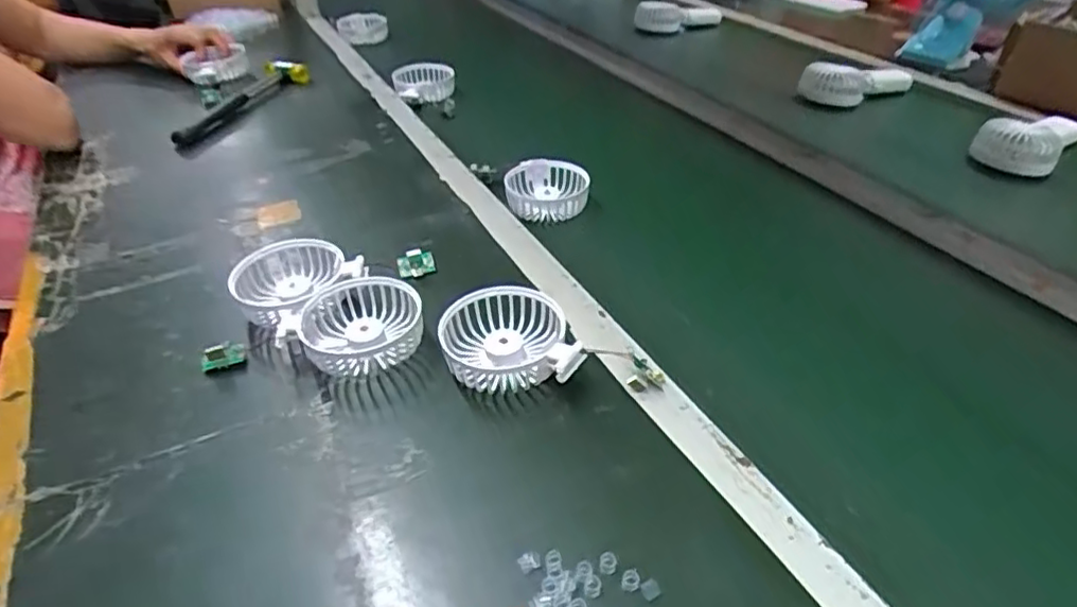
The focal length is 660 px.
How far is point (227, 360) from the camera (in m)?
0.484
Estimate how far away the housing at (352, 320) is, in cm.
50.5
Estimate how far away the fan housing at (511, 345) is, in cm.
47.9
